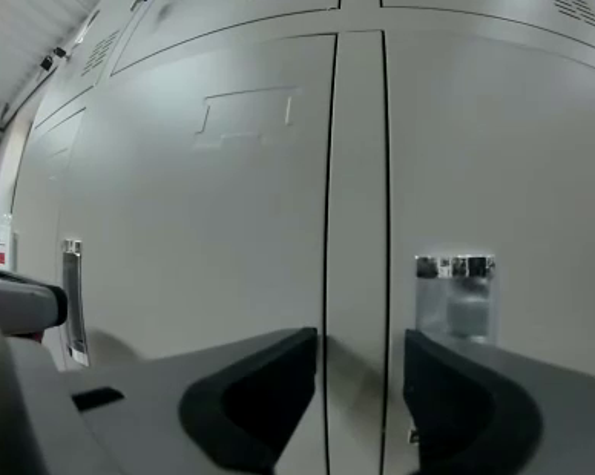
Input: How much distance separates the camera from the spot at pixel (368, 198)? (Unit: centimetres) Leave out the unit.
Output: 11
Input: Is distance camera to the spot at pixel (384, 88) smaller than 6 centimetres? (Y/N)
Output: N
Input: depth from camera for the spot at pixel (230, 189)
(Unit: centimetres) Leave out the unit.
Output: 13
Input: How far from the camera would you say the spot at pixel (563, 252) is? (Unit: centimetres) Leave out the unit.
Output: 7
Input: Any idea how far the spot at pixel (368, 198) is from the door at (552, 178)? (Unit: centimetres) Leave out the unit.
Output: 11
